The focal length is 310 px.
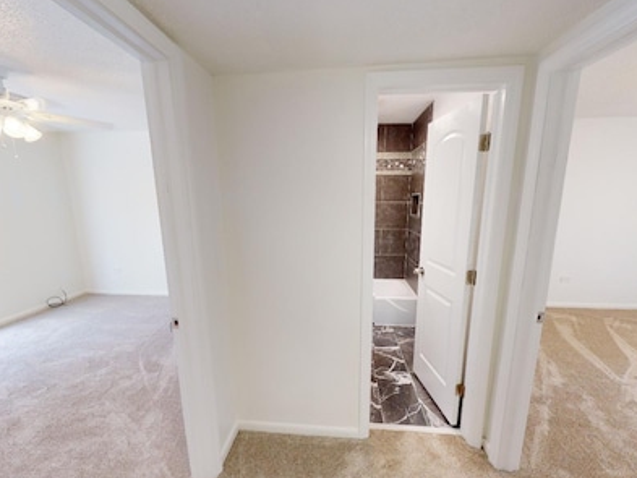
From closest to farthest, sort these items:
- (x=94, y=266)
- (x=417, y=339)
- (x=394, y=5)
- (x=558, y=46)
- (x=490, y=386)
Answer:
(x=394, y=5)
(x=558, y=46)
(x=490, y=386)
(x=417, y=339)
(x=94, y=266)

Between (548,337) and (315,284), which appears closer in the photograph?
(315,284)

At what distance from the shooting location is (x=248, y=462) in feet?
5.55

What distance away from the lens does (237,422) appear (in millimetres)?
1925

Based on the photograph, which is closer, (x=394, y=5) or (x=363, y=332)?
(x=394, y=5)

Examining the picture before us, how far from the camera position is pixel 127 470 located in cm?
165

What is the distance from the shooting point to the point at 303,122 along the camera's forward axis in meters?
1.59

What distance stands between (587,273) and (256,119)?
14.3 feet

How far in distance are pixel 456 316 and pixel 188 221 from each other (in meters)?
1.56

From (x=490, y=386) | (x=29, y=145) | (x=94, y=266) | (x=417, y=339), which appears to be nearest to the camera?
(x=490, y=386)

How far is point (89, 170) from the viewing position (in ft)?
14.0

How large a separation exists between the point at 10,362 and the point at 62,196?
7.68 ft

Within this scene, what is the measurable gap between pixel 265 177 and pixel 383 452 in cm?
169

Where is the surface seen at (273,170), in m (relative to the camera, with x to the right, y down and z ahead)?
(-0.24, -0.35, 1.65)

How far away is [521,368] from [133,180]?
15.3ft

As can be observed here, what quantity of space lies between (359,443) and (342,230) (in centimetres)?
128

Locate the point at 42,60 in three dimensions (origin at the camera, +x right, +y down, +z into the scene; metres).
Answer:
(-1.59, -1.02, 1.86)

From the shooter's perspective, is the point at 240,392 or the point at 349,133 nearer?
the point at 349,133

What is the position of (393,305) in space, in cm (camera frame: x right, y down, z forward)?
(84, 76, 346)

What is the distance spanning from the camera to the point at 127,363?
2.72m

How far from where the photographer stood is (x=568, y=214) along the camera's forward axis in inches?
146

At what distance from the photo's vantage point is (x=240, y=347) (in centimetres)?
186

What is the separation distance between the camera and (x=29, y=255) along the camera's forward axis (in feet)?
12.5
